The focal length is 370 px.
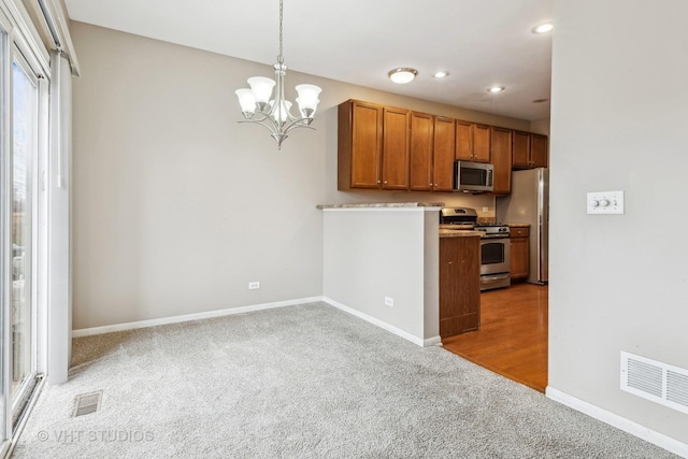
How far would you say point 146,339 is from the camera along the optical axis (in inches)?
122

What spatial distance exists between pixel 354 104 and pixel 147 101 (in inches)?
85.1

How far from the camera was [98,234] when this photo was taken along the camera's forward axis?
323 cm

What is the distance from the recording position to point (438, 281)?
3.05 metres

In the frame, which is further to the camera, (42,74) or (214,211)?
(214,211)

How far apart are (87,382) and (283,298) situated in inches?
82.7

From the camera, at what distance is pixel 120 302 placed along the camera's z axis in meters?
3.34

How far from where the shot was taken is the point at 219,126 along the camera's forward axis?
373 cm

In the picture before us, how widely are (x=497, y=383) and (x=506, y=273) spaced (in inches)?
132

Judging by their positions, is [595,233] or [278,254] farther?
[278,254]

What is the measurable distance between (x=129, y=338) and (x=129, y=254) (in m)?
0.75

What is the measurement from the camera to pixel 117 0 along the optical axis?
278 cm

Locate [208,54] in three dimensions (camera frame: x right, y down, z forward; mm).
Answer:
(-1364, -1757, 3668)

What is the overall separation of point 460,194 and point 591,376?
4.15 meters

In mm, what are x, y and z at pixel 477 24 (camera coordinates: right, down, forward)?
(1133, -1739, 3098)

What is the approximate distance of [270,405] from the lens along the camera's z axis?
2.04 meters

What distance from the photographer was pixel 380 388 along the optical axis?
224 centimetres

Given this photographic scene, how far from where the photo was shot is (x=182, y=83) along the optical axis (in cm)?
355

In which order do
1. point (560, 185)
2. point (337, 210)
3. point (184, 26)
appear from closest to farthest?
point (560, 185)
point (184, 26)
point (337, 210)

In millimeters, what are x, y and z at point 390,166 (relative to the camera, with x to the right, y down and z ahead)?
(588, -798, 4602)

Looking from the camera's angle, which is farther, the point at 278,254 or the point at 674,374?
the point at 278,254

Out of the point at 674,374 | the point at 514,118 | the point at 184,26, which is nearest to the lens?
the point at 674,374

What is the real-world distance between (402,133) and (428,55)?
110 cm
